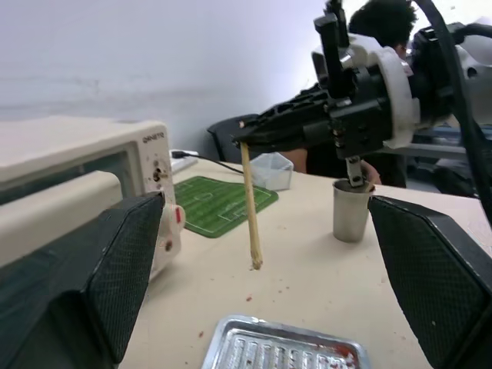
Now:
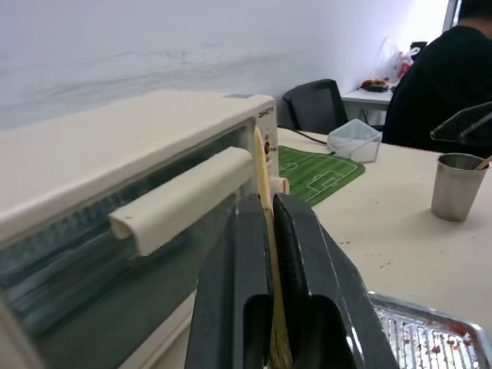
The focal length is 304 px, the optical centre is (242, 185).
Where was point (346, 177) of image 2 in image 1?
[259, 205]
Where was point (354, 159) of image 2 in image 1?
[268, 187]
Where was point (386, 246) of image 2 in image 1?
[286, 271]
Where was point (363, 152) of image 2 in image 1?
[277, 181]
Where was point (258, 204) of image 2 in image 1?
on the gripper
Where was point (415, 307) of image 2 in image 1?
[304, 332]
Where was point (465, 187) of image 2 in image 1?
[357, 210]
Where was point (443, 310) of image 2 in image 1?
[332, 332]
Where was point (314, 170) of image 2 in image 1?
[228, 199]
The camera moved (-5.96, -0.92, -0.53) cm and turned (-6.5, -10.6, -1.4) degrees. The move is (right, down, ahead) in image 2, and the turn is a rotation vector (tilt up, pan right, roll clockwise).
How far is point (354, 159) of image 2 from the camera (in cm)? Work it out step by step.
Match in image 1: (268, 187)
Lens distortion: small
With the camera's turn undone = (268, 187) rotated by (6.5, 10.6, 1.4) degrees = (327, 153)
Shift in x = 327 − 354 = -27 px
Pixels from centre = 327 − 242 = 85 px
Depth = (focal length × move right − pixels from centre × move ahead) / shift = (304 × (-5.96) − 85 × (-0.53)) / (-27) = (-1811.84 − (-45.05)) / (-27) = -1766.79 / (-27) = 65.4 cm
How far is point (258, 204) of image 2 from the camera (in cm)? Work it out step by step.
Match in image 1: it moves with the camera, so can't triangulate
Estimated depth ≈ 8.5 cm
